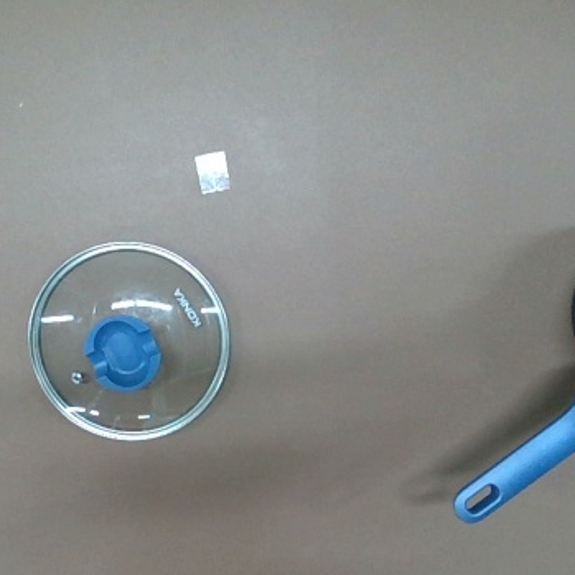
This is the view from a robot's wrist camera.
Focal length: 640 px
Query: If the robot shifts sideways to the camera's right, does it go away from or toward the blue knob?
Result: away from
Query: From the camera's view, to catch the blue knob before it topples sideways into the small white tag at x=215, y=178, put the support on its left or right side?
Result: right
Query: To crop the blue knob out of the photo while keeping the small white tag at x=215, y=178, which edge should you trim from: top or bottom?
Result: bottom
